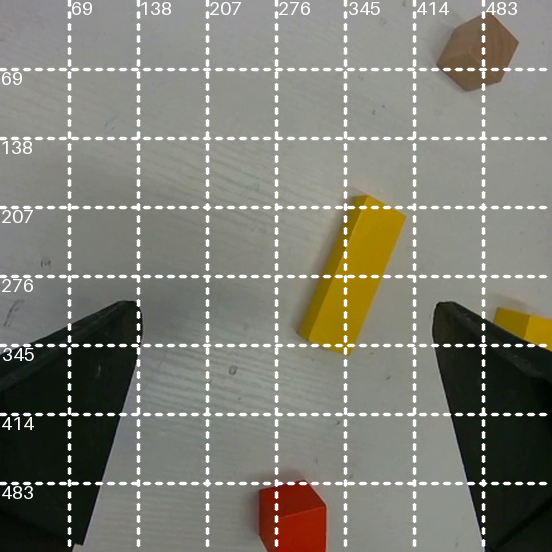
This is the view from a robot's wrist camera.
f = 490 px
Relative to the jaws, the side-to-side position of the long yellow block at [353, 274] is 30mm to the right.
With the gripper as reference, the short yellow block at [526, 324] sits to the right.
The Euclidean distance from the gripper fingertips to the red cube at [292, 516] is 116mm.
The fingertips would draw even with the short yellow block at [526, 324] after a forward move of 68mm.
